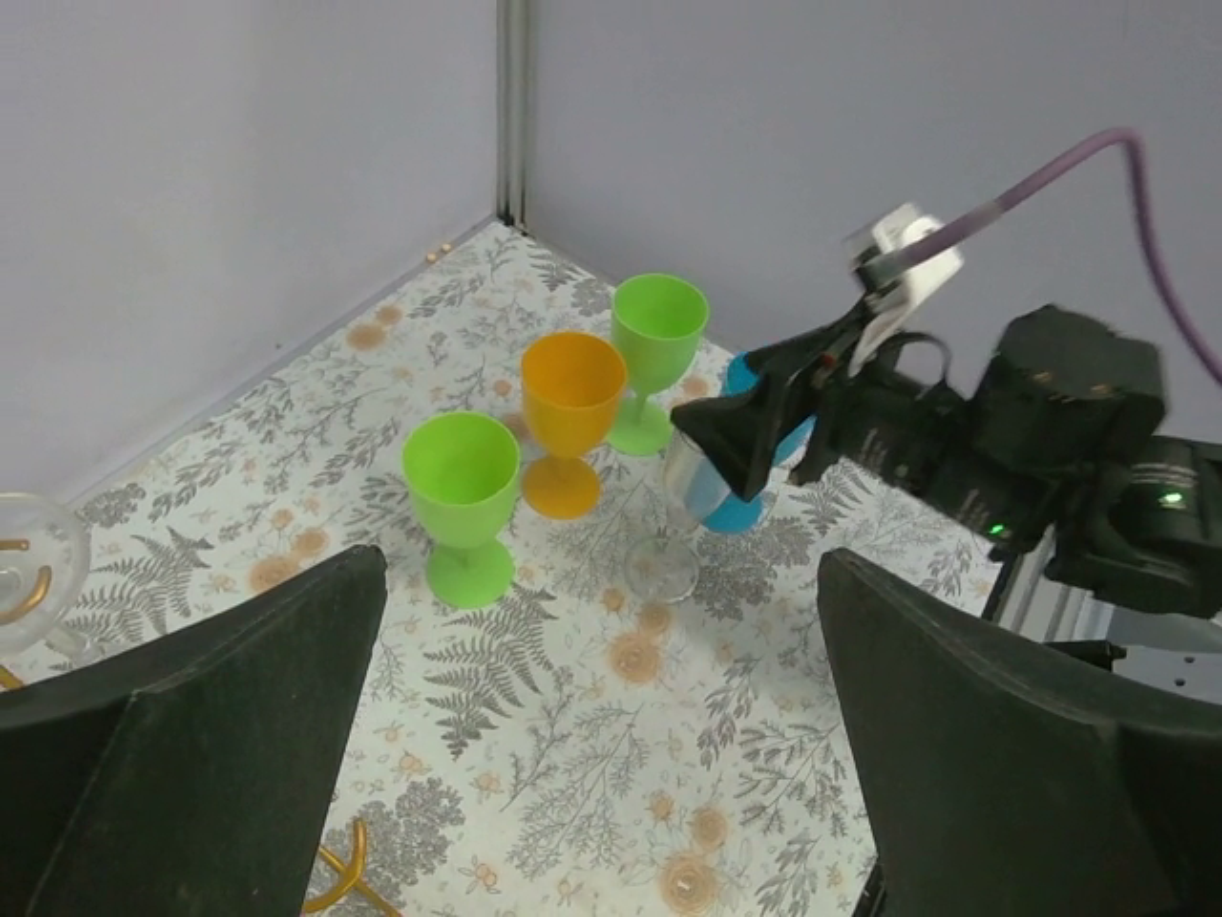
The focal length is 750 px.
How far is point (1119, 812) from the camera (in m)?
0.062
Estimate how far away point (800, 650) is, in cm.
64.8
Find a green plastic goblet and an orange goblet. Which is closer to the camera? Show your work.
Green plastic goblet: pixel (461, 457), depth ~ 57.5 cm
Orange goblet: pixel (575, 377), depth ~ 63.6 cm
Comparison: 57.5 < 63.6
Closer to the camera: green plastic goblet
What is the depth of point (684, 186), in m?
0.814
